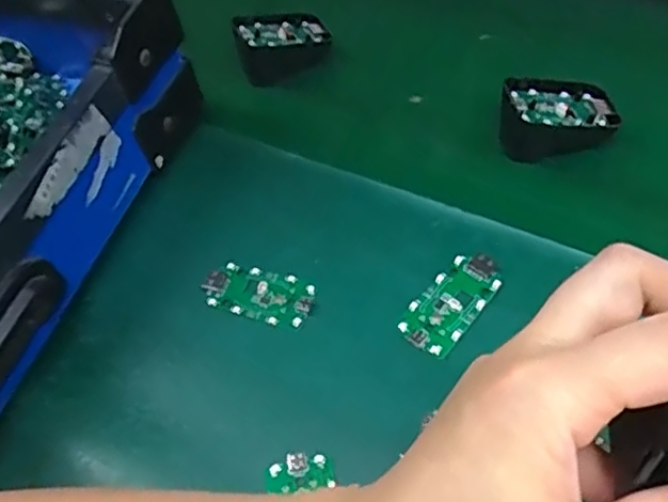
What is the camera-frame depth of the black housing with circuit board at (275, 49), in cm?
50.0
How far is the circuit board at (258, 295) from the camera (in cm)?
37.3
